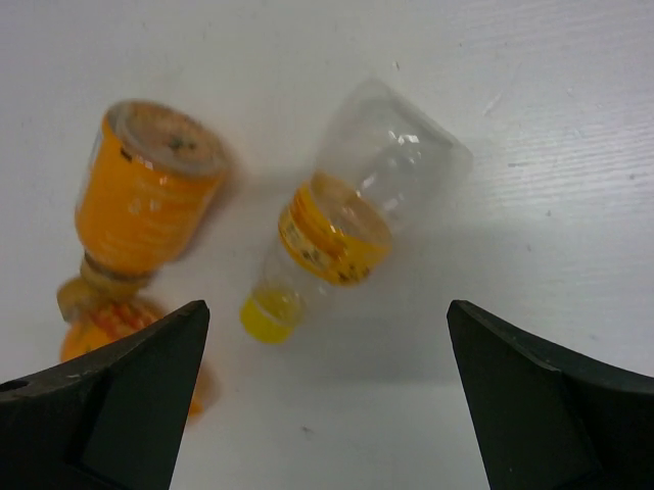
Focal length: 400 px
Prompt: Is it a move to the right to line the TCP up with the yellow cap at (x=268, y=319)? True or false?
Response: false

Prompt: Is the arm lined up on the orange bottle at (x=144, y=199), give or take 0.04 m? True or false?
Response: false

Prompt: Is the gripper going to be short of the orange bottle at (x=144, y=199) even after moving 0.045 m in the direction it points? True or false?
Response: true

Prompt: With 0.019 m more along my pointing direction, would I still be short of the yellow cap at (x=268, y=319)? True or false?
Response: true

